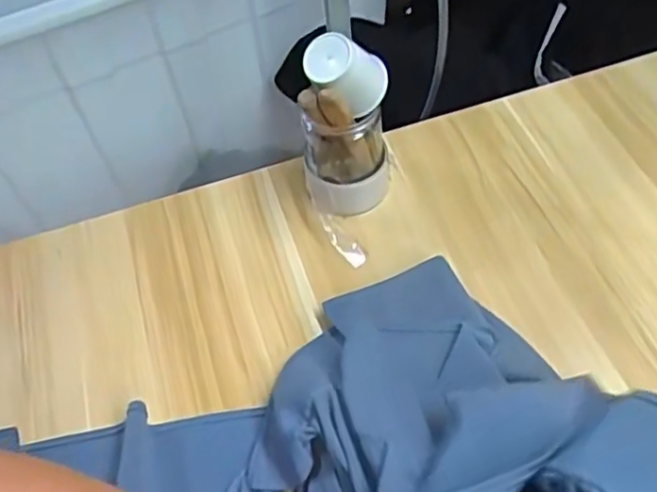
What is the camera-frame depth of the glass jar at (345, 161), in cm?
67.5
